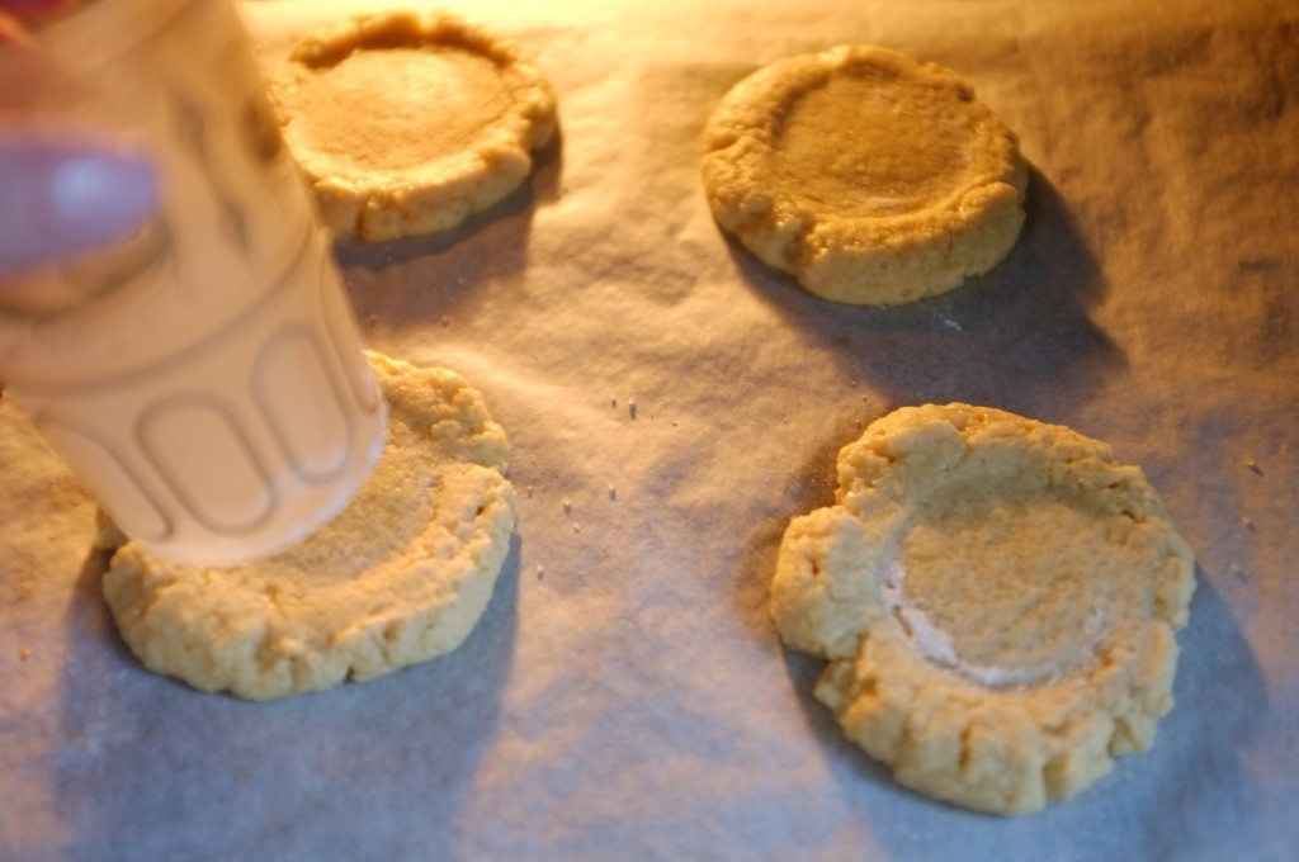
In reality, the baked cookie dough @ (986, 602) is 8.0 centimeters wide.
